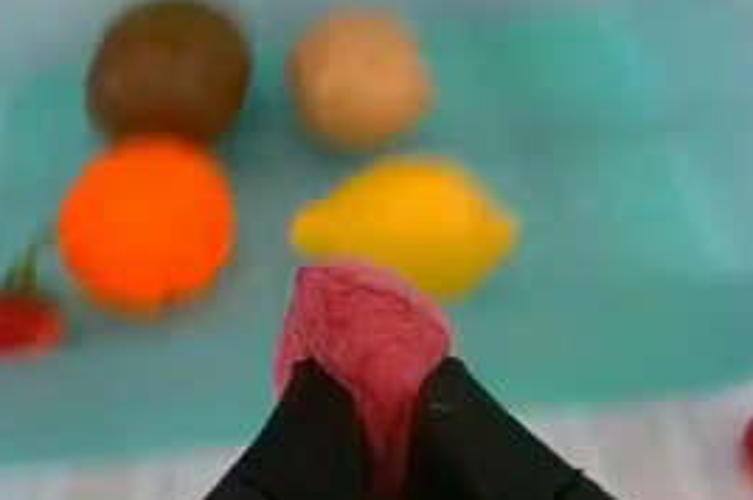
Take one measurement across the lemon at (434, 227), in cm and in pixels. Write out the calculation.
Real size ≈ 5.5 cm
Endpoints: (328, 194), (508, 250)
Apparent size = √((508 − 328)² + (250 − 194)²) = 189 px
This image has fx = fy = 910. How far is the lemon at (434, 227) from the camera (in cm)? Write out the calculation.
Distance = focal length × real size / apparent size = 910 × 5.5 / 189 = 26.5 cm
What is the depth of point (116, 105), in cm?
28.8
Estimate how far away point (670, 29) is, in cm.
32.3
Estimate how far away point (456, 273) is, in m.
0.262
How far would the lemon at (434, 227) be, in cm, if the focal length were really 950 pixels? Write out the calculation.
Distance = focal length × real size / apparent size = 950 × 5.5 / 189 = 27.6 cm
